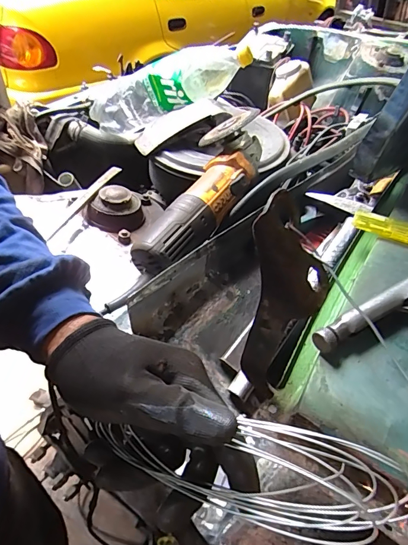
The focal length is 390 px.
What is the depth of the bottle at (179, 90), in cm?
72.3
